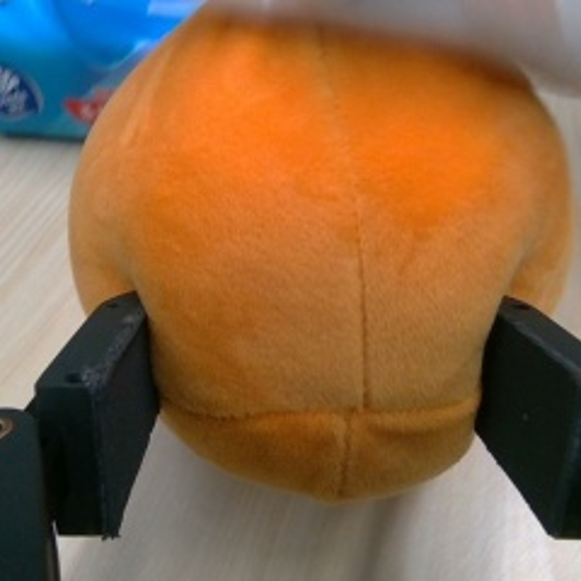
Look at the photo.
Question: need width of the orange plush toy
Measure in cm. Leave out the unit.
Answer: 7.4

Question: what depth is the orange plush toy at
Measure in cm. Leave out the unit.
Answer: 7.7

